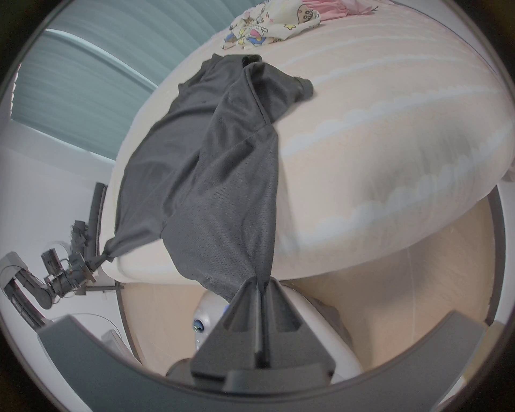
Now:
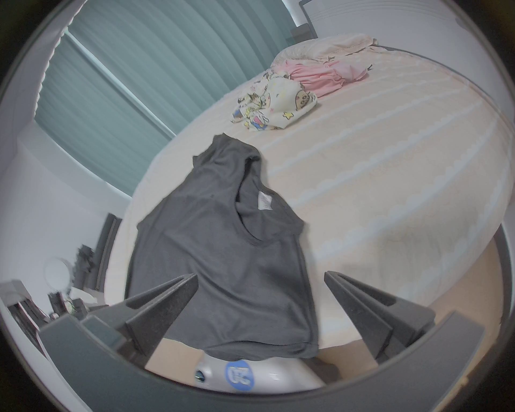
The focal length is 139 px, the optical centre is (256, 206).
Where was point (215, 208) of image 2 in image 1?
[206, 113]
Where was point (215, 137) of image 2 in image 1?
[204, 62]
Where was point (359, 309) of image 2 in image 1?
on the gripper
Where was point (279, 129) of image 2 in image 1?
[279, 41]
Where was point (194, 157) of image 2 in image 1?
[180, 85]
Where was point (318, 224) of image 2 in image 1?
[335, 98]
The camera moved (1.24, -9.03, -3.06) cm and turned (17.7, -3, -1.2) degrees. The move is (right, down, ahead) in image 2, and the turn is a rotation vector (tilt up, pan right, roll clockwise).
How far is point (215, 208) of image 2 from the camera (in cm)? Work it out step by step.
In image 1: (206, 113)
Lens distortion: too large to triangulate
Depth by eye ≈ 26.2 cm
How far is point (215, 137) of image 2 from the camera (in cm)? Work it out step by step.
In image 1: (204, 62)
Lens distortion: too large to triangulate
Depth by eye ≈ 42.8 cm
